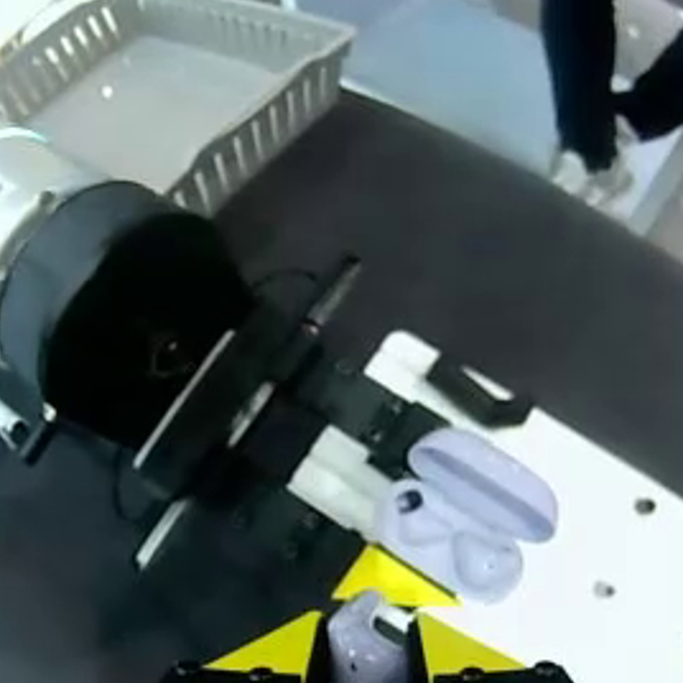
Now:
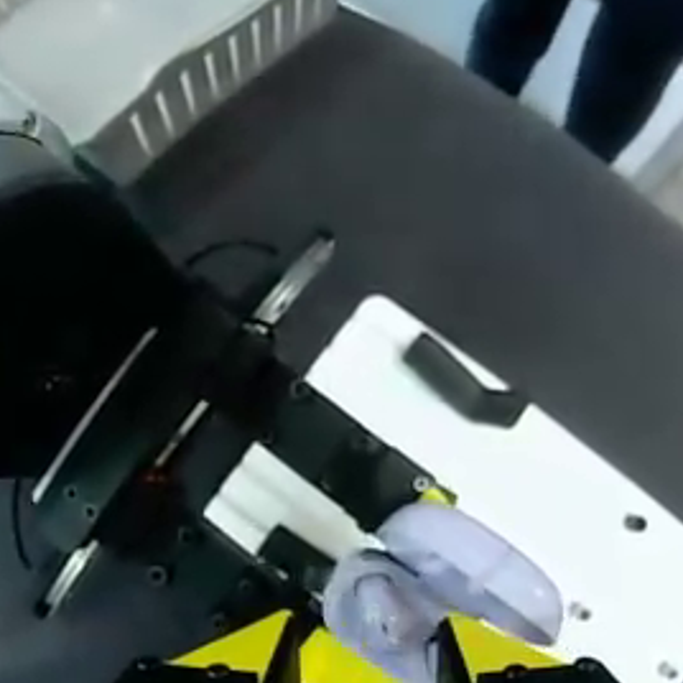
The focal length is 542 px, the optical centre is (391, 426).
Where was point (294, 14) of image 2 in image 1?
[303, 97]
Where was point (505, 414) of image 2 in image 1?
[514, 416]
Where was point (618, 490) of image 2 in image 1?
[624, 477]
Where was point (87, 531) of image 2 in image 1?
[183, 476]
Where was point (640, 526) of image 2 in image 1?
[650, 508]
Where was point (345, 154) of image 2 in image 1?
[360, 215]
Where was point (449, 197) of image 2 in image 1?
[452, 244]
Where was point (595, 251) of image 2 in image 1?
[582, 275]
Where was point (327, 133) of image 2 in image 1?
[343, 199]
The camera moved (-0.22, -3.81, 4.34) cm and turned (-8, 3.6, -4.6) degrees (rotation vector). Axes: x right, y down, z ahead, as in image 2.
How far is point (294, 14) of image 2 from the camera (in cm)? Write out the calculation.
In image 1: (303, 97)
Lens distortion: too large to triangulate
Depth ≈ 27.5 cm
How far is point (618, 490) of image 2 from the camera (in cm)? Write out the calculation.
In image 1: (624, 477)
Lens distortion: too large to triangulate
Depth ≈ 28.6 cm
